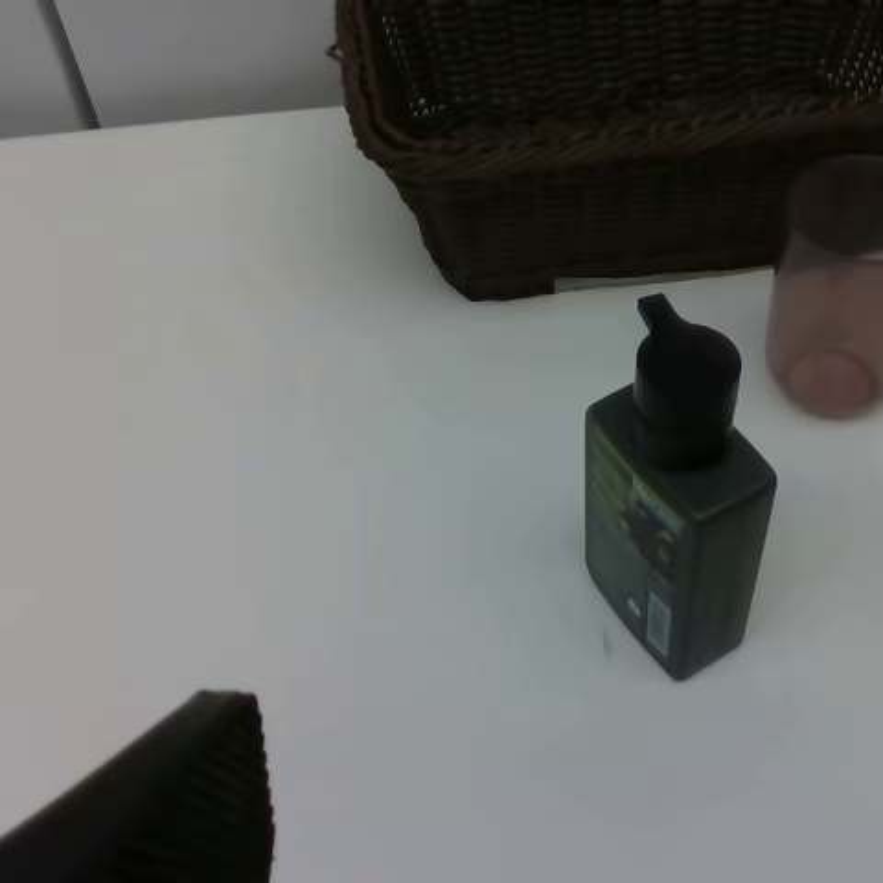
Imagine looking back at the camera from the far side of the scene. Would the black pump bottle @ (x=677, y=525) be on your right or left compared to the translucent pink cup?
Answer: right
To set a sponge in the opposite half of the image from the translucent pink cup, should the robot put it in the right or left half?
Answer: left
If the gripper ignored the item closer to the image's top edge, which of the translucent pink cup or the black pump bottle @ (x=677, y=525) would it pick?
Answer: the black pump bottle
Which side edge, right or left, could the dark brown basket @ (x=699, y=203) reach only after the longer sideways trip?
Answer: left
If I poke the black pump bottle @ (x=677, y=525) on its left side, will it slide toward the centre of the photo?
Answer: no
